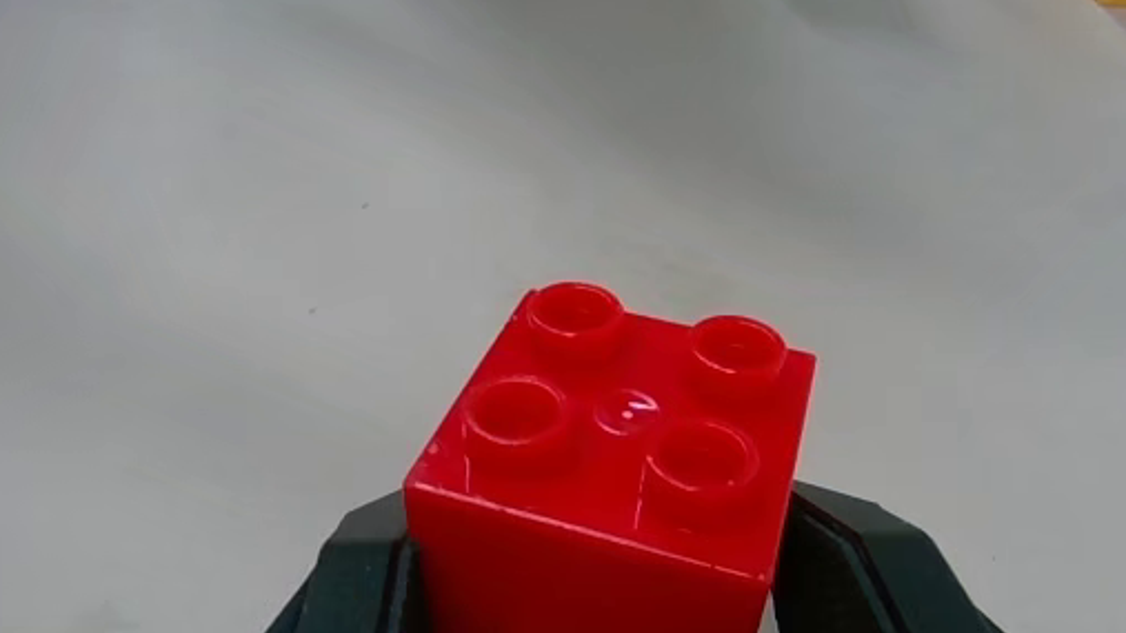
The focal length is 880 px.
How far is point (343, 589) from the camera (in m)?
0.075
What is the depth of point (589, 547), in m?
0.075
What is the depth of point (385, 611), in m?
0.073
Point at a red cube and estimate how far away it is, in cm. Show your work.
Pixel: (598, 489)
Endpoints: (411, 470), (768, 577)
Apparent span = √((768 - 411)² + (577 - 470)²) = 373 px
True span ≈ 3.3 cm
Depth = focal length × true span / apparent span = 880 × 3.3 / 373 = 7.8 cm
